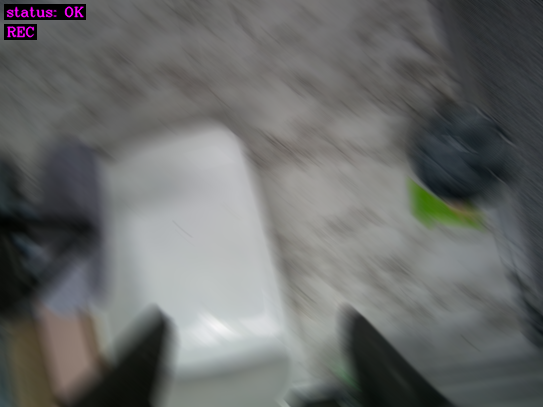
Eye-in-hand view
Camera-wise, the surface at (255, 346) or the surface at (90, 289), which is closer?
the surface at (90, 289)
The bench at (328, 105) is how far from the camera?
370 mm
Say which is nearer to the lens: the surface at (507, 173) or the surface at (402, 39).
the surface at (507, 173)
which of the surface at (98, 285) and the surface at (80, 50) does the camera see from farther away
the surface at (80, 50)
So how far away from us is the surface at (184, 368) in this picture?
350 mm
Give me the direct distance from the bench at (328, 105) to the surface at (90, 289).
376 mm
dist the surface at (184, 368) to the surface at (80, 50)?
546 mm
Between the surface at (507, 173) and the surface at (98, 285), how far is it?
468 mm
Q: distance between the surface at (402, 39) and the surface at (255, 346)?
504 mm
